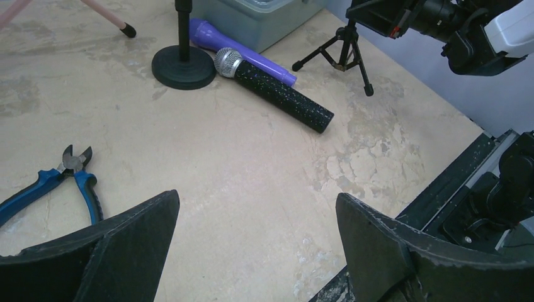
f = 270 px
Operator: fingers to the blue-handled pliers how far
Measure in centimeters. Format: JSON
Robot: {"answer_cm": 28.4}
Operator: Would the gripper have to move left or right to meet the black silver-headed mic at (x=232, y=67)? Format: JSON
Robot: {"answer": "left"}
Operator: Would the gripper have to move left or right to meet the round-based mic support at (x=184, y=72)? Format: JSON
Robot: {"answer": "left"}
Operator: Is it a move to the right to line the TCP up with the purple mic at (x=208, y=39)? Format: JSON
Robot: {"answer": false}
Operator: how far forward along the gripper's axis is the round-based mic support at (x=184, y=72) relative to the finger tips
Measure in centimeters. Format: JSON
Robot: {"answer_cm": 32.7}
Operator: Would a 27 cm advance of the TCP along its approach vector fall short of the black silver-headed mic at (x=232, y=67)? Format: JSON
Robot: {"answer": true}
